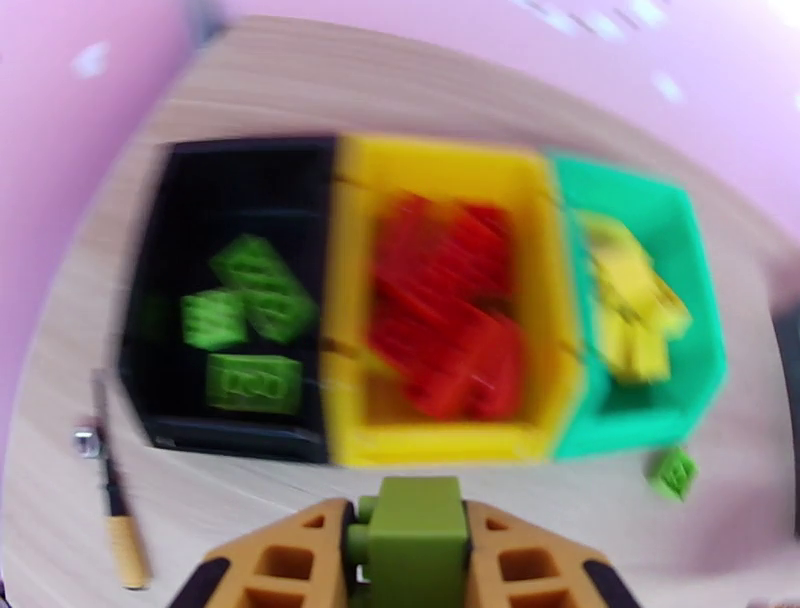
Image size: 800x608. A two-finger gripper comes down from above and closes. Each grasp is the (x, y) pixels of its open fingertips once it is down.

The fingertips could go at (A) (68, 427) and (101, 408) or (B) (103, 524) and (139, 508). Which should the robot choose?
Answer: B

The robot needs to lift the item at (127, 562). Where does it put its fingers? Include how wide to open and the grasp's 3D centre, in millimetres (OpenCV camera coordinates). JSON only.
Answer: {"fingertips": [[100, 510], [135, 497]], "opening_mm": 39, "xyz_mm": [-200, 134, 213]}

